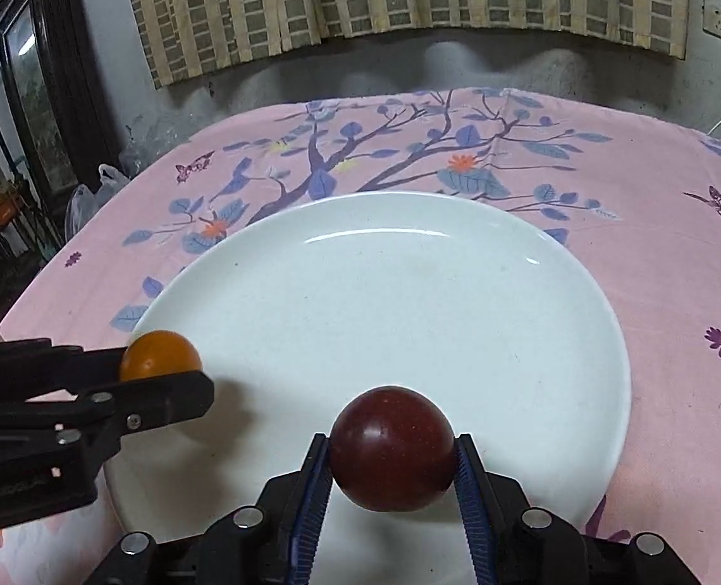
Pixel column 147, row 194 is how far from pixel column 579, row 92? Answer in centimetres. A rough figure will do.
89 cm.
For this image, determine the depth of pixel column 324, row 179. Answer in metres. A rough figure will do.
0.35 m.
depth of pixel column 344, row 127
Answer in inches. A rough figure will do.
18 in.
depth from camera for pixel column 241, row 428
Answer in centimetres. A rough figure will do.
18 cm.
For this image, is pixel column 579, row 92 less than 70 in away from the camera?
Yes.
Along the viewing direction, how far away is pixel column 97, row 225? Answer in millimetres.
425 mm.
